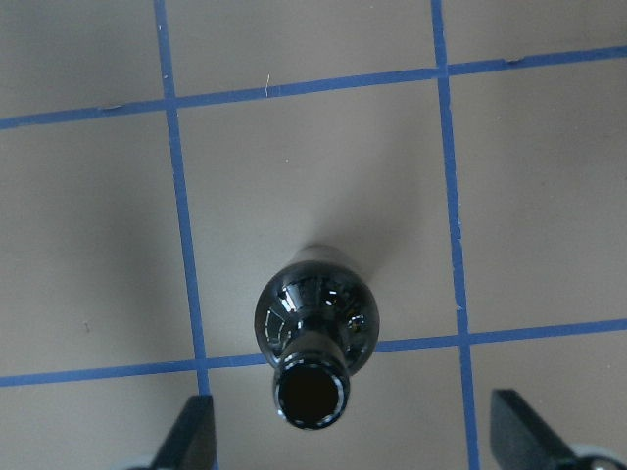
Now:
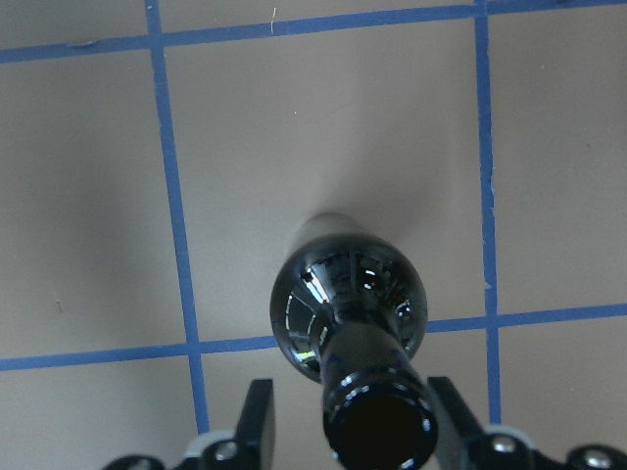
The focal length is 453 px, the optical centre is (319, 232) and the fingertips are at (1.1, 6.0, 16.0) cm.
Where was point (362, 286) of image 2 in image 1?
[325, 302]
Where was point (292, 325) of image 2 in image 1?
[270, 335]
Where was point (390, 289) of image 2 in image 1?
[347, 306]
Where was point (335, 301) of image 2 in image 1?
[301, 310]
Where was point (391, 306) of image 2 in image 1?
[346, 319]
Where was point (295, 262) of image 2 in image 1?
[274, 283]
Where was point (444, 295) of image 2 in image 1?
[420, 315]
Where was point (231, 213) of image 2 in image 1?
[233, 246]
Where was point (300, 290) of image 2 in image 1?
[276, 305]
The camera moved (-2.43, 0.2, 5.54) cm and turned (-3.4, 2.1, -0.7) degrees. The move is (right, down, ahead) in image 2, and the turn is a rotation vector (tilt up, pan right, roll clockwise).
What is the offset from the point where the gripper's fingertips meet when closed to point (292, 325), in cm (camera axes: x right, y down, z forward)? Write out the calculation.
In image 1: (270, 335)
Lens distortion: small
With the camera's turn undone = (270, 335) rotated by (3.4, -2.1, 0.7) degrees = (253, 307)
Parallax in x = 253 - 292 = -39 px
Pixels from centre = 253 - 319 = -66 px
Depth = (focal length * move right - pixels from centre * move ahead) / parallax = (453 * (-2.43) - (-66) * 5.54) / (-39) = (-1100.79 - (-365.64)) / (-39) = -735.15 / (-39) = 18.8 cm
Right of the camera = (x - centre x) * depth / focal length = (292 - 319) * 18.8 / 453 = -1.1 cm
Down from the camera = (y - centre y) * depth / focal length = (325 - 232) * 18.8 / 453 = 3.9 cm
From the fingertips = (right, down, depth) - fingertips = (-1.1, 3.9, 18.8) - (1.1, 6.0, 16.0) = (-2.2, -2.1, 2.8) cm
Between the fingers? no
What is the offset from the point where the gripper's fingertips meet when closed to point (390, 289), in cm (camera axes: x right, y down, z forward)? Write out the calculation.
In image 1: (347, 306)
Lens distortion: small
With the camera's turn undone = (347, 306) rotated by (3.4, -2.1, 0.7) degrees = (329, 279)
Parallax in x = 329 - 390 = -61 px
Pixels from centre = 329 - 319 = 10 px
Depth = (focal length * move right - pixels from centre * move ahead) / parallax = (453 * (-2.43) - 10 * 5.54) / (-61) = (-1100.79 - 55.4) / (-61) = -1156.19 / (-61) = 19.0 cm
Right of the camera = (x - centre x) * depth / focal length = (390 - 319) * 19.0 / 453 = 3.0 cm
Down from the camera = (y - centre y) * depth / focal length = (289 - 232) * 19.0 / 453 = 2.4 cm
From the fingertips = (right, down, depth) - fingertips = (3.0, 2.4, 19.0) - (1.1, 6.0, 16.0) = (1.9, -3.6, 3.0) cm
Between the fingers? no
